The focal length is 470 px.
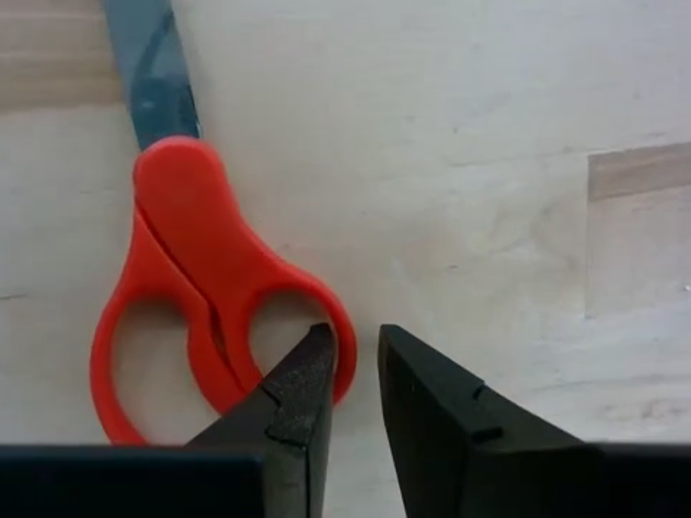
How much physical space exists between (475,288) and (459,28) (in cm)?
5.7

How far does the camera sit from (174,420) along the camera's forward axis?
0.320 ft

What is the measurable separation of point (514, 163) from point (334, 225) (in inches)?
1.73

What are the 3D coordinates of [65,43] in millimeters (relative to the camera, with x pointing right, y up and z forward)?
(-50, 38, 79)

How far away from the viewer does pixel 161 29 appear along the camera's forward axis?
0.080 m

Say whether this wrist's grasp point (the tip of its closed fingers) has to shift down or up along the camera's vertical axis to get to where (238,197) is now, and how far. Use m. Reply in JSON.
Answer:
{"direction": "up", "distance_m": 0.033}

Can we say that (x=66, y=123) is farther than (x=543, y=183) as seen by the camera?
No

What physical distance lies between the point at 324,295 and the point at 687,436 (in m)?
0.126

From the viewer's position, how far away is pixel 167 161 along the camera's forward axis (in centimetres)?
8.2

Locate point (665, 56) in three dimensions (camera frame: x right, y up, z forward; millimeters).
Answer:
(75, 47, 114)

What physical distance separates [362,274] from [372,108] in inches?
1.39

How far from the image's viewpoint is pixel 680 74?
116 mm

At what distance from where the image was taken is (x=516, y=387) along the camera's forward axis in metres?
0.123

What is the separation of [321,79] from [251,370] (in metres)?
0.061

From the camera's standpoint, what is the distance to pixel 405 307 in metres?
0.109

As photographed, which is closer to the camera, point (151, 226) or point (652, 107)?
point (151, 226)

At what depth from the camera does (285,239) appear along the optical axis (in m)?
0.098

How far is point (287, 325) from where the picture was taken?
0.101 metres

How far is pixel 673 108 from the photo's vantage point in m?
0.118

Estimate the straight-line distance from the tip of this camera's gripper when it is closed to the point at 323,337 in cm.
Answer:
1.5

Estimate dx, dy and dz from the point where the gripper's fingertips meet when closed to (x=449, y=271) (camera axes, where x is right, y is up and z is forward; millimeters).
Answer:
(22, 17, 0)

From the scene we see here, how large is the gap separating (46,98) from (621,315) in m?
0.142

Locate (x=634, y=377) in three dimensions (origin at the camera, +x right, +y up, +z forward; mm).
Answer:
(80, -33, 134)

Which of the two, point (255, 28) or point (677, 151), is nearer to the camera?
point (255, 28)

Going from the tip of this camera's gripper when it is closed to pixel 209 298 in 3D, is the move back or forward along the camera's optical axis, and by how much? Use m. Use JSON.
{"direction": "back", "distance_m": 0.019}
